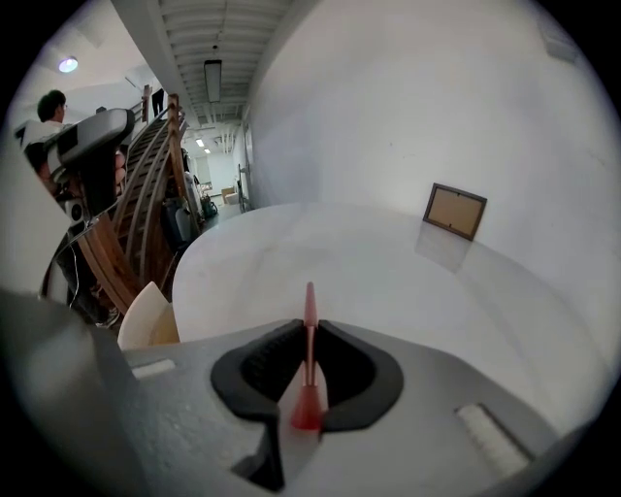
In terms of depth, which comes first from the camera: pixel <258, 183> or pixel <384, 177>?
pixel <384, 177>
distance camera pixel <386, 194>
19.6 inches
Give the depth of pixel <270, 200> relative to the camera.
78.7 inches
Depth check: is pixel <241, 176> in front of pixel <295, 176> from the camera's point of view? Return a boolean.
false
